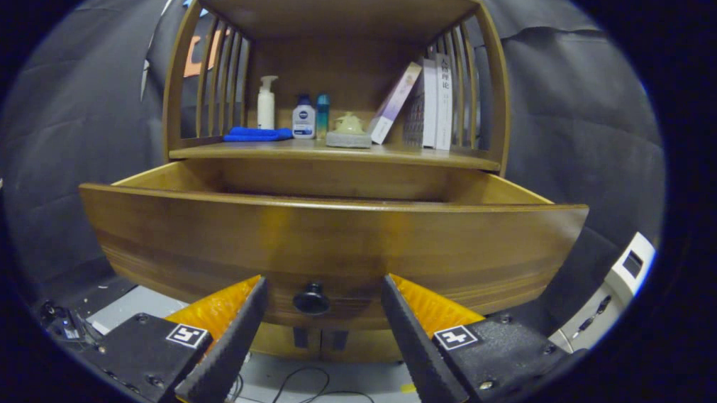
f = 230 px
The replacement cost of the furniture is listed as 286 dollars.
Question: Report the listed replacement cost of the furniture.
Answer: The listed replacement cost is 286 dollars.

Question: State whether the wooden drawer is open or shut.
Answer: The wooden drawer is open.

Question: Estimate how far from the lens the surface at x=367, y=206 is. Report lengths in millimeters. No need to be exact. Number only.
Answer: 131

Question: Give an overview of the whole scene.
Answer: A gripper with black and orange fingers is in front of a piece of brown wooden furniture with a drawer. The shelf above the drawer holds bottles, a blue item, books or boxes and a few other things. Dark, wrinkled material covers the surroundings.

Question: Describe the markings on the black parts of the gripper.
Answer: Each side of the gripper has a square black-and-white marker on it.

